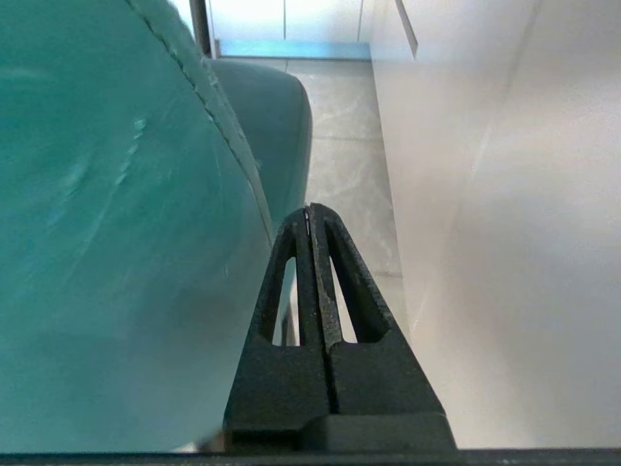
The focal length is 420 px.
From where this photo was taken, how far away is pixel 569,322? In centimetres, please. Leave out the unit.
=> 31.1
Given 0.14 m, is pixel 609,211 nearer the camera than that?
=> Nope
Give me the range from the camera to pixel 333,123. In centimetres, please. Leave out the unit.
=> 154.8
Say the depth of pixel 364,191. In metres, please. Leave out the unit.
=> 1.293
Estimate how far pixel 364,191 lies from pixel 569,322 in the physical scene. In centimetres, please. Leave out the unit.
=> 100.1
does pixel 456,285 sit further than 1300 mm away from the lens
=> Nope
